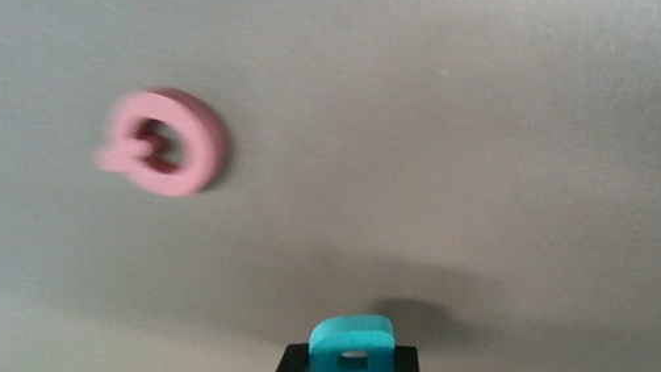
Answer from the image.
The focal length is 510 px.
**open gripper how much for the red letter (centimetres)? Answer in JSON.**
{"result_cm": 3.4}

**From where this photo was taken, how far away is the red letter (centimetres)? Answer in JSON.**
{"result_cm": 15.6}

